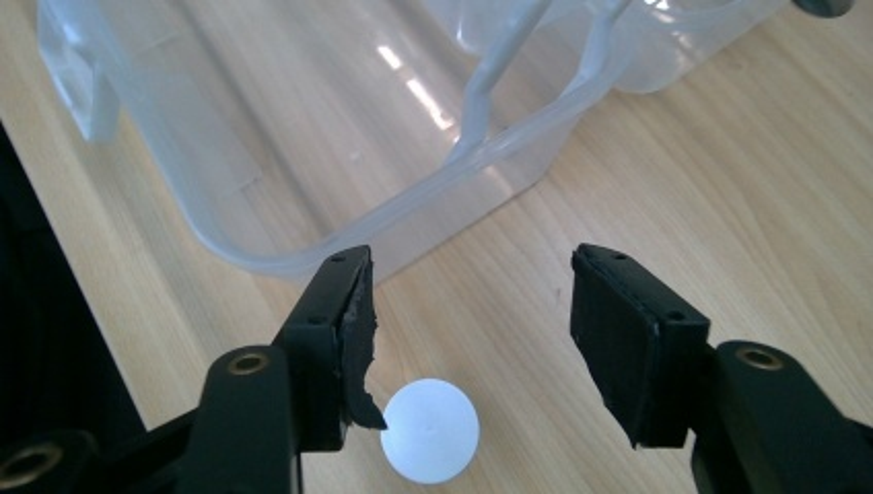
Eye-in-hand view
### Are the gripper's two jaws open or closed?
The gripper's jaws are open.

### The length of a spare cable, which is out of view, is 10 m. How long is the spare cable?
The spare cable is 10 m long.

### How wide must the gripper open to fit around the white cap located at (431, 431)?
3.9 cm

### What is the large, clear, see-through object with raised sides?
A plastic container

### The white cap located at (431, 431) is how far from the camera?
17.6 cm

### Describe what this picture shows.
A black two-jaw gripper is over a light wood-grain surface with a round white disc and a clear plastic container on it.

